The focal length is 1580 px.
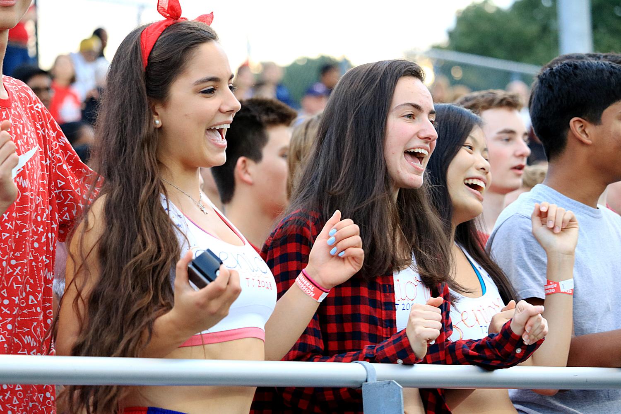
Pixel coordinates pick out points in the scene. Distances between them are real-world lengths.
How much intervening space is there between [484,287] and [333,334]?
4.04 ft

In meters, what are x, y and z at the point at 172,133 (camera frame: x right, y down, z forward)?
(-0.43, -0.23, 4.87)

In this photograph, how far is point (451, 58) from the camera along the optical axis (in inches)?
1003

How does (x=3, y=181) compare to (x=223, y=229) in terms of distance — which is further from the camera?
(x=223, y=229)

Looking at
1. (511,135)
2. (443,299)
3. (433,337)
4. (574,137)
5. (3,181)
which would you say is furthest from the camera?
(511,135)

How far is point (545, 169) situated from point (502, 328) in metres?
6.27

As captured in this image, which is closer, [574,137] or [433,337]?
[433,337]

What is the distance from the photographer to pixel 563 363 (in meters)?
5.92

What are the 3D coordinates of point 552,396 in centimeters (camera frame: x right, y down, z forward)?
(100, 78, 648)

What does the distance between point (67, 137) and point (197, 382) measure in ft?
22.9

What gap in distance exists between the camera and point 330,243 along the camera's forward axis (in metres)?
4.94

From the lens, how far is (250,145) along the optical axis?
31.8 ft

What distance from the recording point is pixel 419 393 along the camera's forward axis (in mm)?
5512

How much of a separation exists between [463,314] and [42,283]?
1.85 meters

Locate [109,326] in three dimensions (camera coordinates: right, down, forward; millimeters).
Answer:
(-530, 314, 4160)

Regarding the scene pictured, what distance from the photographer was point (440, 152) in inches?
273

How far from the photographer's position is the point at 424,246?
19.4 ft

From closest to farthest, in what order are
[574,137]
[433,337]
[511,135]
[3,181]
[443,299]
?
[3,181]
[433,337]
[443,299]
[574,137]
[511,135]

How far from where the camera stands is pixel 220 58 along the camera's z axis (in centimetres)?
504

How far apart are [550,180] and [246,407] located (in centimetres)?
325

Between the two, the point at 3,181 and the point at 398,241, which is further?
the point at 398,241

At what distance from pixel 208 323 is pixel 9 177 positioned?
24.0 inches

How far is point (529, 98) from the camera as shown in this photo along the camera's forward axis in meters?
8.07
